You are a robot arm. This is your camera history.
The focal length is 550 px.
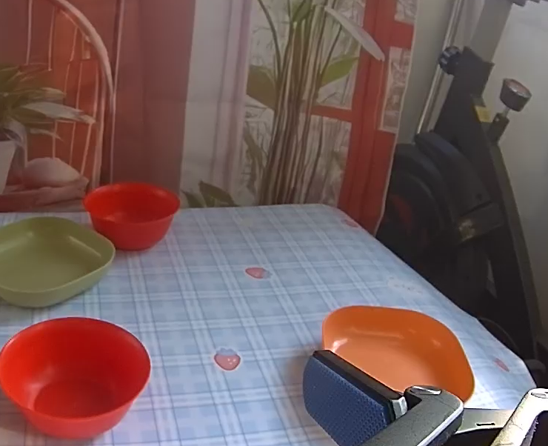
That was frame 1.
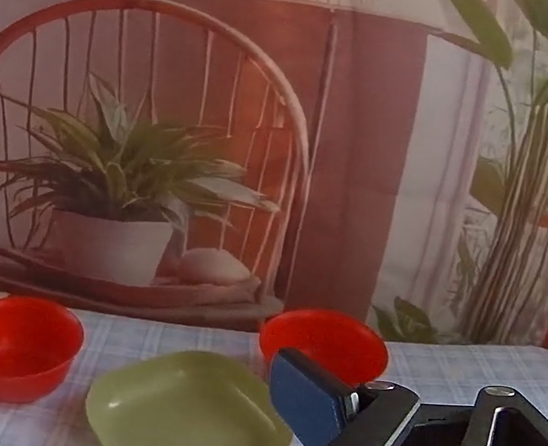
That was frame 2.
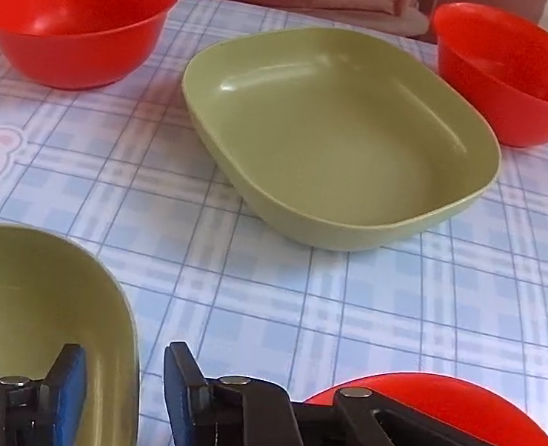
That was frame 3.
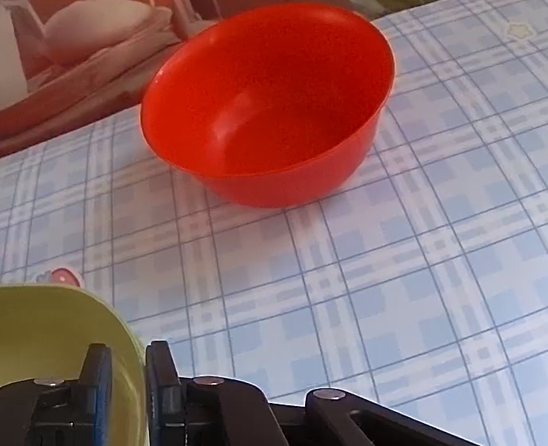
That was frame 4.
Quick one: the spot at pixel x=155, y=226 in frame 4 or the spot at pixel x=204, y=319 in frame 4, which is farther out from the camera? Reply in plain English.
The spot at pixel x=155, y=226 in frame 4 is farther.

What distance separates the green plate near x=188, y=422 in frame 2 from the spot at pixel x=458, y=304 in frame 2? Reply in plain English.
Roughly 45.1 centimetres in a straight line.

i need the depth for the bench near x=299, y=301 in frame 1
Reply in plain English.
Roughly 63.3 centimetres.

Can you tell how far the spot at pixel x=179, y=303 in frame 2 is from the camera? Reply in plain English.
70.4 centimetres or so.

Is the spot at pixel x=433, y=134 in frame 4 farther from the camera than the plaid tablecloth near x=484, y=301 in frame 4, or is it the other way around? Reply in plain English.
The spot at pixel x=433, y=134 in frame 4 is further.

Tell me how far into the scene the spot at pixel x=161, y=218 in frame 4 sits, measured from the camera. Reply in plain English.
28.5 centimetres from the camera.

